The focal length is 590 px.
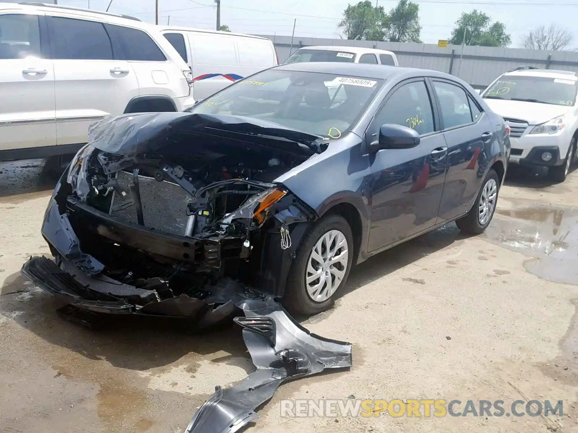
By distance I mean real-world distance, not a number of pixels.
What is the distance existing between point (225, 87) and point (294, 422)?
3.29 meters

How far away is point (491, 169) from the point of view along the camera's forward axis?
247 inches

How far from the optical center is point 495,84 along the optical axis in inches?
442

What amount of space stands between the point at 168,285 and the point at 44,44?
4.32 m

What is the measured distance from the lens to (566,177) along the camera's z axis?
34.5ft

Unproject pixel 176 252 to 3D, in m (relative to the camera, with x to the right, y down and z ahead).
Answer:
(-0.66, 0.21, 3.46)

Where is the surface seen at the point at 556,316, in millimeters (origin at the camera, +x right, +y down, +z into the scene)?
(2057, 771, 4531)

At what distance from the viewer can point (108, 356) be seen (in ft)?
11.2

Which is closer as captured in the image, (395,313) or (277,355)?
(277,355)

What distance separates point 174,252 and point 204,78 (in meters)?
7.87

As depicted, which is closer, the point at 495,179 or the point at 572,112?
the point at 495,179

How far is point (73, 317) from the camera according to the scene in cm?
373

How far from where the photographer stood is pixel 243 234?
11.5 ft

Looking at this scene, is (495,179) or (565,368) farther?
(495,179)

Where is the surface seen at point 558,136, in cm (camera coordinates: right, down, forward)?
(428, -127, 935)

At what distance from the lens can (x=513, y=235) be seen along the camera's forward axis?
6637mm

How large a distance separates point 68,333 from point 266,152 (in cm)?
168

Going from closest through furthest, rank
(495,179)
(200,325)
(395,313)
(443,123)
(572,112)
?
(200,325) → (395,313) → (443,123) → (495,179) → (572,112)

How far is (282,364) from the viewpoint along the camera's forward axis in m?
3.33

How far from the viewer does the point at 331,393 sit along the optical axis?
3.23 m

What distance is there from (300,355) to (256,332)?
294 mm

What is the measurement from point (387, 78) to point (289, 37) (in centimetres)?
2820

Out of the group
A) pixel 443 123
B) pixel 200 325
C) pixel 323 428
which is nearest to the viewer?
pixel 323 428
